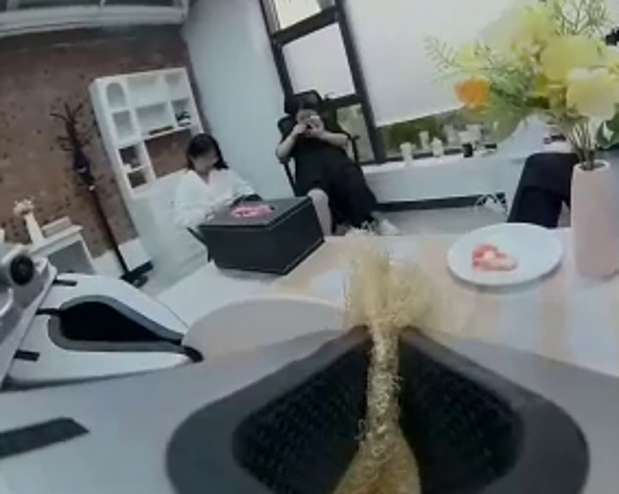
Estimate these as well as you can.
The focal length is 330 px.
point (112, 193) depth from viewpoint:
3.04 m.
closer to camera (the scrubber @ (370, 444) vs point (211, 119)):
The scrubber @ (370, 444).
lens-to-point (436, 167) distance:
2.44 m.
